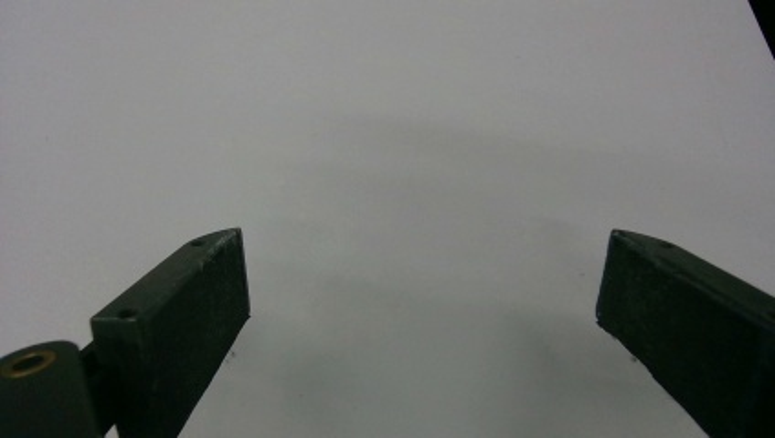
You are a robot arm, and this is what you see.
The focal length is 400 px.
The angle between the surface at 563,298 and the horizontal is 0°.
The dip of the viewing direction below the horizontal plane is 59°.
